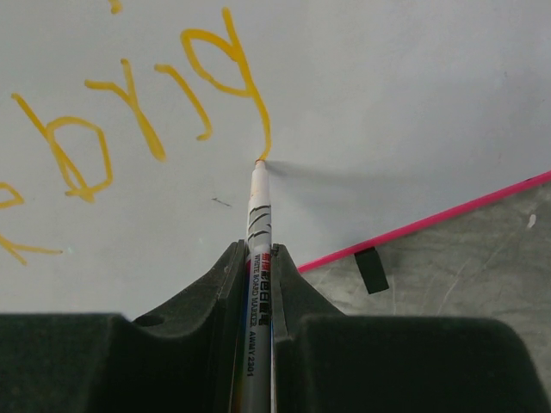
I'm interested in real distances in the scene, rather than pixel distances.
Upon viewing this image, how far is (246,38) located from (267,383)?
5.09 inches

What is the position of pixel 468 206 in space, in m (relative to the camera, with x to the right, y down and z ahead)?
(0.102, 0.000, 0.198)

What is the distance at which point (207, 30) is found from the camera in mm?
152

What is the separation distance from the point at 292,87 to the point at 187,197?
78mm

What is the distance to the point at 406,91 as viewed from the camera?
0.540 feet

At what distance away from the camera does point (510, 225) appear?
221 millimetres

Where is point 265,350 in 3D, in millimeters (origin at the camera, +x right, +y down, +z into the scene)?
(-3, 37, 95)

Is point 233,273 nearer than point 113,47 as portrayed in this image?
Yes

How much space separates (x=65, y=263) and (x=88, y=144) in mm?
84

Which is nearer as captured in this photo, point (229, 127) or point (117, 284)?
point (229, 127)

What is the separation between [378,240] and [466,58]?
100 millimetres

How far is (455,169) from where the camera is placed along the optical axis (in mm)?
185

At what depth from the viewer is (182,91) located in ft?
0.543

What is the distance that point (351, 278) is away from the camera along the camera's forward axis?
24.4cm

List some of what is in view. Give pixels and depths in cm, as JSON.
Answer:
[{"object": "white marker", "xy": [258, 215], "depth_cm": 15.0}, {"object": "board", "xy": [417, 94], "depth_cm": 16.5}]

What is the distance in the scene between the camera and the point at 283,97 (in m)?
0.166

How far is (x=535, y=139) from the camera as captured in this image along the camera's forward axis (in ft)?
0.580
